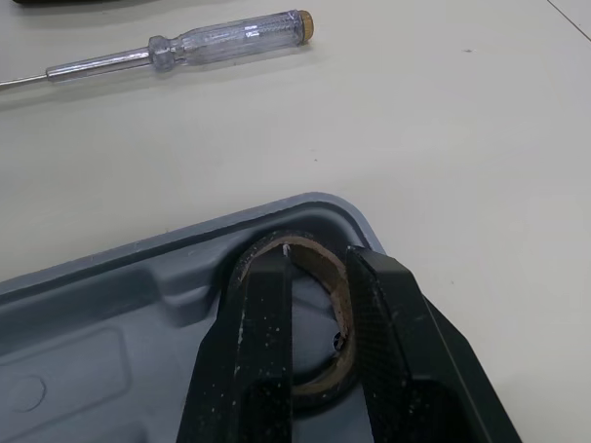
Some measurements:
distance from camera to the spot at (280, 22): 162 millimetres
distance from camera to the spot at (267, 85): 162 millimetres
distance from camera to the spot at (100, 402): 89 millimetres
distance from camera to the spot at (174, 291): 98 millimetres
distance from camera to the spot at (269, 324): 65 millimetres
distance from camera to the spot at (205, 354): 62 millimetres
